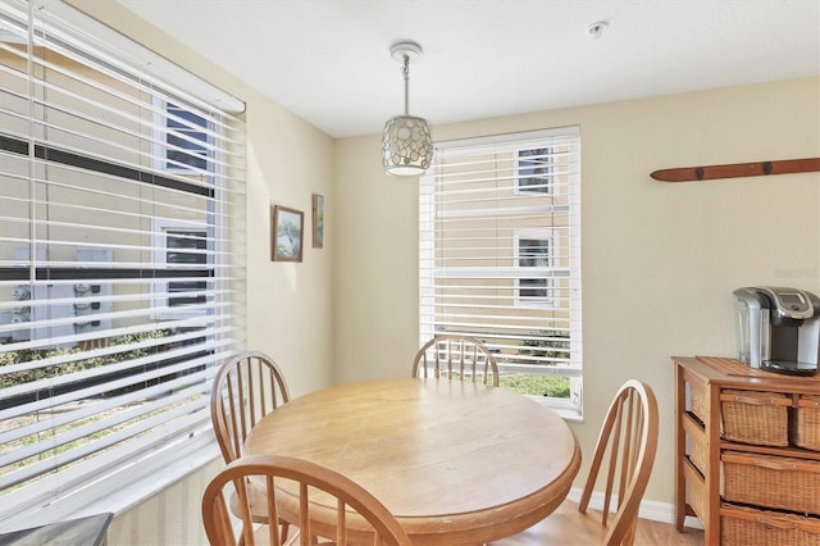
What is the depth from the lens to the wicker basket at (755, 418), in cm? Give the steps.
Edge pixels: (720, 417), (788, 417)
Actual size parallel to the image plane ≈ 29.7 cm
Size in the image = 788 − 720 = 68 px
Focal length ≈ 410 px
Distance = focal length × actual size / size in the image = 410 × 29.7 / 68 = 179.1 cm
